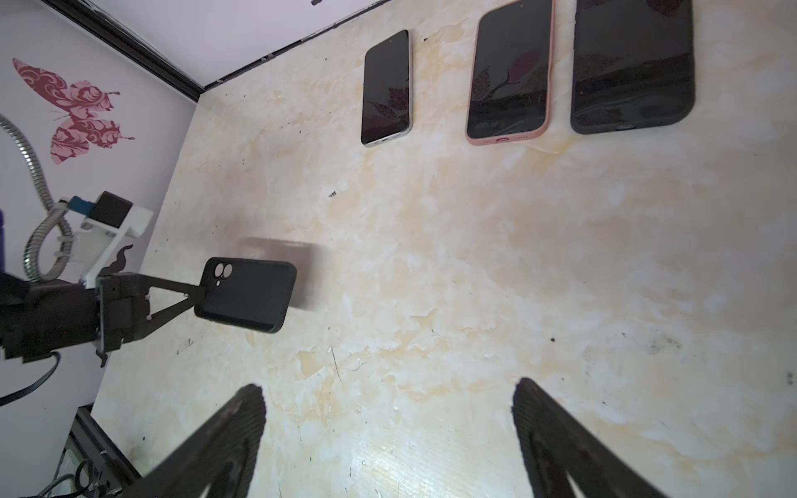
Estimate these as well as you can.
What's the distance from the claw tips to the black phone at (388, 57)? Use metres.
Around 0.388 m, I'd say.
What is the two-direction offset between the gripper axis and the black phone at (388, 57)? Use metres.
To center the black phone at (388, 57) on the tool axis, the gripper moves 0.008 m right and 0.119 m up.
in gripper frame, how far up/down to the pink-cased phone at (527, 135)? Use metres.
The gripper should go 0.050 m up.
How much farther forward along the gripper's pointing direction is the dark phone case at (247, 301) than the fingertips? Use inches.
The dark phone case at (247, 301): 7.9 in.
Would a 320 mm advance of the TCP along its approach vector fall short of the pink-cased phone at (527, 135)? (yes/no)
No.
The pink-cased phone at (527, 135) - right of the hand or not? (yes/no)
Yes.
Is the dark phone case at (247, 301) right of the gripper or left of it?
The dark phone case at (247, 301)? left.
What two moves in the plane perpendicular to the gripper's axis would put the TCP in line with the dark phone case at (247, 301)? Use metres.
Move the gripper 0.161 m left and 0.125 m down.
